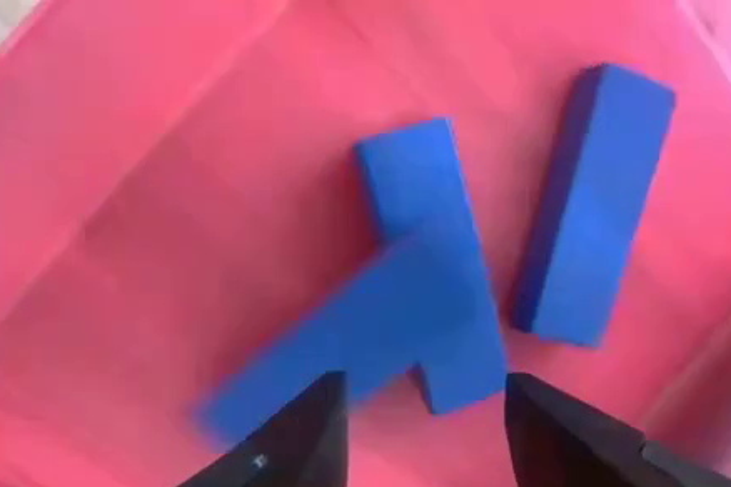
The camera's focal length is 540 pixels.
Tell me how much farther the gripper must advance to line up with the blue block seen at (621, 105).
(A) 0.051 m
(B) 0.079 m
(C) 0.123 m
A
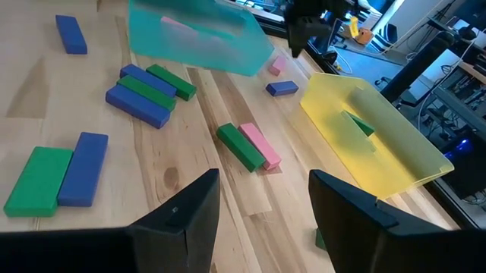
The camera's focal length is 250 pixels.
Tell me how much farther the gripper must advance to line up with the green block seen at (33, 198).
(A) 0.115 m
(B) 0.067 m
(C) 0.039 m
B
